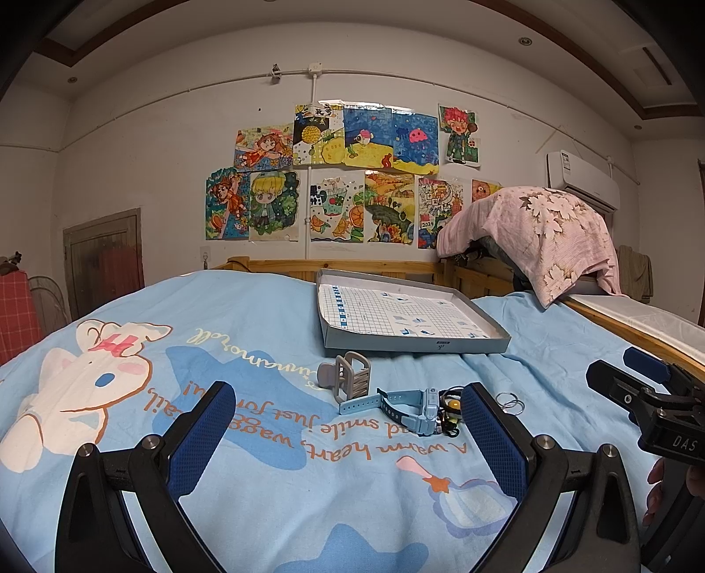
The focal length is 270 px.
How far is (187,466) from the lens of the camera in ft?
0.20

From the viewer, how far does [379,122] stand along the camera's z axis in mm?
1142

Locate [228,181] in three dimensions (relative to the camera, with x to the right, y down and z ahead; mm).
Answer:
(-610, -636, 1171)

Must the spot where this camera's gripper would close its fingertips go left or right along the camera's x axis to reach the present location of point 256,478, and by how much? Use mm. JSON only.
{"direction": "left", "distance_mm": 70}

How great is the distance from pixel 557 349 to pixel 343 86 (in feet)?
4.83

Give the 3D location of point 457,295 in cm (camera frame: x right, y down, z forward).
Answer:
(26.6, -2.9, 62.9)

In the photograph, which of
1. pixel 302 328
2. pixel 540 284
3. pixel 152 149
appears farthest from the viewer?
pixel 152 149

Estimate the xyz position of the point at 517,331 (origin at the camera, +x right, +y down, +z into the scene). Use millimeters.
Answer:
(352, 51, 486)

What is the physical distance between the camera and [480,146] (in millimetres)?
1193

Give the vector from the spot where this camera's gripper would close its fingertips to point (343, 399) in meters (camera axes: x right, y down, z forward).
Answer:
(-0.007, 0.074, 0.178)

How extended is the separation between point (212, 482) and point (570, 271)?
0.82m

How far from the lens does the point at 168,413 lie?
0.20 m

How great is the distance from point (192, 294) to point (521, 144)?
1819 mm

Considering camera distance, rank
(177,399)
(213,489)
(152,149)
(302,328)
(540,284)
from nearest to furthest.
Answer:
(213,489)
(177,399)
(302,328)
(540,284)
(152,149)

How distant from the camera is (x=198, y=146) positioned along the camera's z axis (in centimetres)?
109.5

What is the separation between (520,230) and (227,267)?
45.95 inches

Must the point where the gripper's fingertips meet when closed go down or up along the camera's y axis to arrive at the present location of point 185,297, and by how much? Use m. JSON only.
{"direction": "up", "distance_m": 0.053}

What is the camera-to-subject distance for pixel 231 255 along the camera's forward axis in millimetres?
1278

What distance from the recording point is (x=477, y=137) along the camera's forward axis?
117.7 centimetres

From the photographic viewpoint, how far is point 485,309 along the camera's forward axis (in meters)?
0.60

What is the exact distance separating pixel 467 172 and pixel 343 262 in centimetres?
84.0

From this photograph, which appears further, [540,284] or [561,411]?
[540,284]

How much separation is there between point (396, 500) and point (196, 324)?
0.33 meters

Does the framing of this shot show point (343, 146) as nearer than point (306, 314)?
No

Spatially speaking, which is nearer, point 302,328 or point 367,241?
point 302,328

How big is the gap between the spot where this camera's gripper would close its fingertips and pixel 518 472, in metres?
0.09

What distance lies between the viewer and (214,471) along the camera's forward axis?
0.520ft
